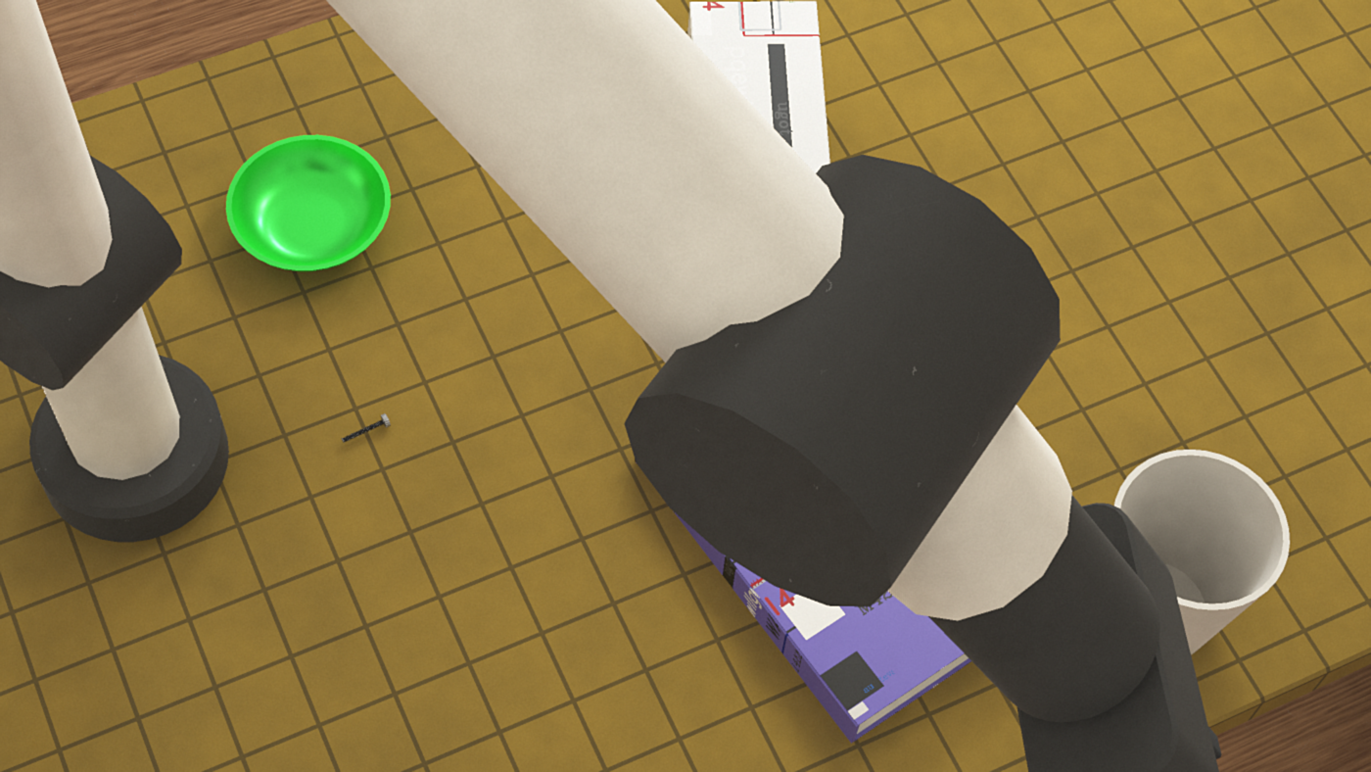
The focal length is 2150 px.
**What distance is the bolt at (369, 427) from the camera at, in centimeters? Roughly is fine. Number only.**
112

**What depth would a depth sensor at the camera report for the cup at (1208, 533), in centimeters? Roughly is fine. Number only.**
107

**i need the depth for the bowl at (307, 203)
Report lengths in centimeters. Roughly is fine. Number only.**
119

